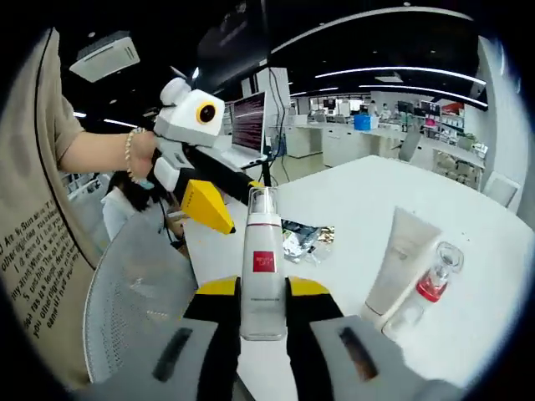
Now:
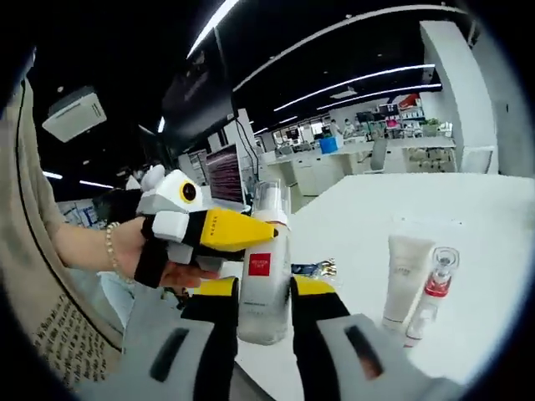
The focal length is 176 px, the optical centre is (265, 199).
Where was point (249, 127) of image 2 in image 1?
[286, 87]
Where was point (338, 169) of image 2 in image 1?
[366, 148]
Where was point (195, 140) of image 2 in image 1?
[225, 84]
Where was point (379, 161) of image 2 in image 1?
[408, 153]
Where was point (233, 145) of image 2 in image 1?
[262, 93]
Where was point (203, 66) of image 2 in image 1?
[244, 14]
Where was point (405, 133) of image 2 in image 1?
[441, 137]
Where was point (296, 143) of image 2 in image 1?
[331, 113]
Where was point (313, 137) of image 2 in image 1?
[350, 112]
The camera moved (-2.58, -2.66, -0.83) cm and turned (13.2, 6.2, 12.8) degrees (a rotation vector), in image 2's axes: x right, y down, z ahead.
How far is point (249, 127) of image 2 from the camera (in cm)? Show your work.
Match in image 1: (286, 87)
Lens distortion: too large to triangulate
Depth ≈ 440.5 cm
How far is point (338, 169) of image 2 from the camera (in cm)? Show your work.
Match in image 1: (366, 148)
Lens distortion: too large to triangulate
Depth ≈ 263.1 cm
